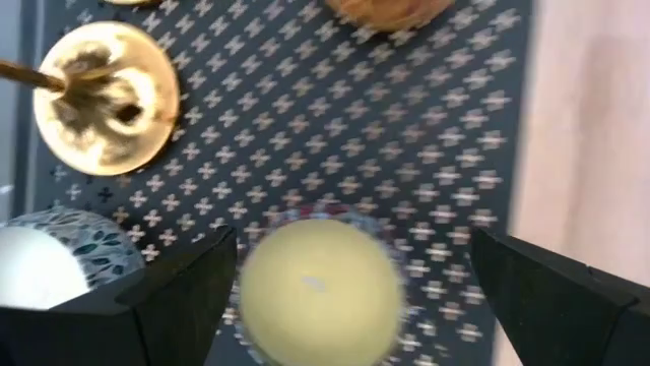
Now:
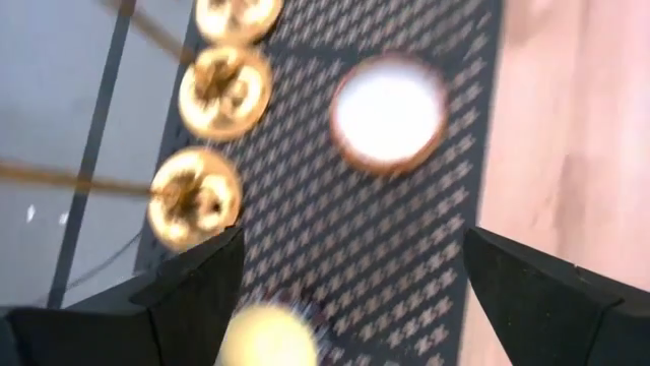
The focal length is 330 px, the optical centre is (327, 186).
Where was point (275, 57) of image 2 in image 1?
out of view
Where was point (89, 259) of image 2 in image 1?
hidden
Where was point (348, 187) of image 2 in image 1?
[337, 62]
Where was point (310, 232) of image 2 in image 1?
[286, 134]
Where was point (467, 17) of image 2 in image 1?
out of view
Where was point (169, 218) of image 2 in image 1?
[69, 130]
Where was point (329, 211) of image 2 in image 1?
[311, 102]
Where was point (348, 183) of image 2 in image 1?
[337, 56]
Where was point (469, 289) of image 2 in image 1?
[516, 192]
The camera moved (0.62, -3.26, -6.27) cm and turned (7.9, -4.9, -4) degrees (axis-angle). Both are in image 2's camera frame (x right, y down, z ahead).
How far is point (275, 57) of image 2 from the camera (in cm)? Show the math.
In image 1: out of view, so can't triangulate
Depth by eye ~ 22.7 cm
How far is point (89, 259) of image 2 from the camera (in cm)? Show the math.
In image 1: hidden, so can't triangulate
Depth by eye ~ 134.9 cm
